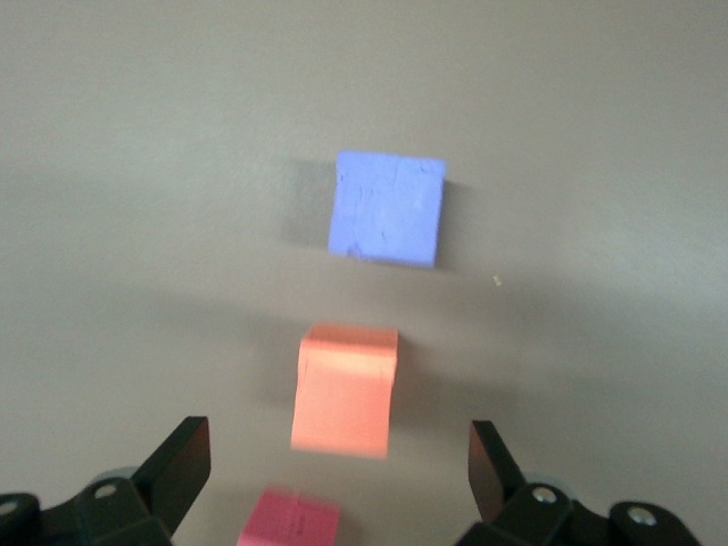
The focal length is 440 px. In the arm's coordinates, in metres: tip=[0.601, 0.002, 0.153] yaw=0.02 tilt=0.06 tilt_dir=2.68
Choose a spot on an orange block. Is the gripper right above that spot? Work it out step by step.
Orange block: at (347, 363)
Going straight down, the gripper lands at: (358, 375)
Error right in the image ≈ -0.007 m
Error up in the image ≈ 0.007 m
Image right, in the arm's axes = (cos(yaw), sin(yaw)) = (cos(0.02), sin(0.02)) = (1.000, 0.020)
Image up, in the arm's axes = (-sin(yaw), cos(yaw)) = (-0.020, 1.000)
Move = error right · image right + error up · image up = -0.007 · (1.000, 0.020) + 0.007 · (-0.020, 1.000) = (-0.007, 0.007) m
Target = tip + move = (0.601, 0.002) + (-0.007, 0.007) = (0.594, 0.009) m
Length of the move = √((-0.007)² + 0.007²) = 0.010 m
Lined up (within 0.02 m)? 0.010 < 0.02, so yes
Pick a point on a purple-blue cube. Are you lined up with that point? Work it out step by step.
Purple-blue cube: at (385, 218)
Going straight down, the gripper lands at: (358, 375)
Error right in the image ≈ 0.017 m
Error up in the image ≈ 0.090 m
Image right, in the arm's axes = (cos(yaw), sin(yaw)) = (cos(0.02), sin(0.02)) = (1.000, 0.020)
Image up, in the arm's axes = (-sin(yaw), cos(yaw)) = (-0.020, 1.000)
Move = error right · image right + error up · image up = 0.017 · (1.000, 0.020) + 0.090 · (-0.020, 1.000) = (0.015, 0.090) m
Target = tip + move = (0.601, 0.002) + (0.015, 0.090) = (0.616, 0.092) m
Length of the move = √(0.015² + 0.090²) = 0.091 m
Lined up (within 0.02 m)? 0.091 ≥ 0.02, so no
